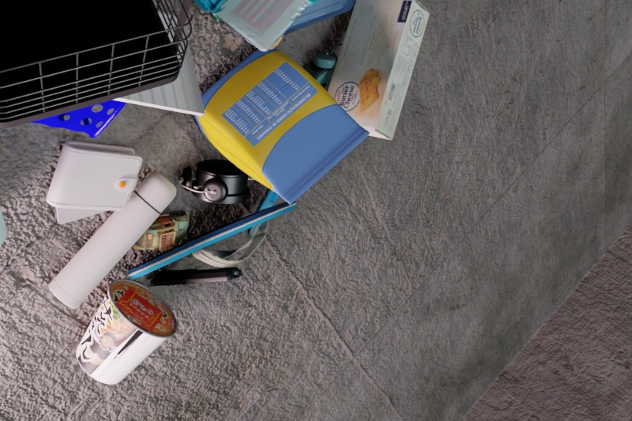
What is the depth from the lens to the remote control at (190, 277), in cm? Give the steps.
Edge pixels: (151, 278), (242, 274)
Actual size across the view: about 14.3 cm
Size in pixels = sqrt((242 - 151)^2 + (278 - 274)^2) = 91 px
Focal length: about 710 px
Distance = focal length * actual size / size in pixels = 710 * 14.3 / 91 = 111.6 cm
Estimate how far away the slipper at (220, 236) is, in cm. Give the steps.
Edge pixels: (127, 276), (294, 203)
Actual size across the view: about 29.0 cm
Size in pixels = sqrt((294 - 127)^2 + (276 - 203)^2) = 182 px
Distance = focal length * actual size / size in pixels = 710 * 29.0 / 182 = 113.1 cm
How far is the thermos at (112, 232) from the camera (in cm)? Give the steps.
Edge pixels: (167, 178), (58, 300)
Actual size across the view: about 23.4 cm
Size in pixels = sqrt((167 - 58)^2 + (300 - 178)^2) = 164 px
Distance = focal length * actual size / size in pixels = 710 * 23.4 / 164 = 101.3 cm
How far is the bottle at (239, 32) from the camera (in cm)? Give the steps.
Edge pixels: (212, 16), (283, 38)
Actual size across the view: about 9.8 cm
Size in pixels = sqrt((283 - 212)^2 + (38 - 16)^2) = 74 px
Distance = focal length * actual size / size in pixels = 710 * 9.8 / 74 = 94.0 cm
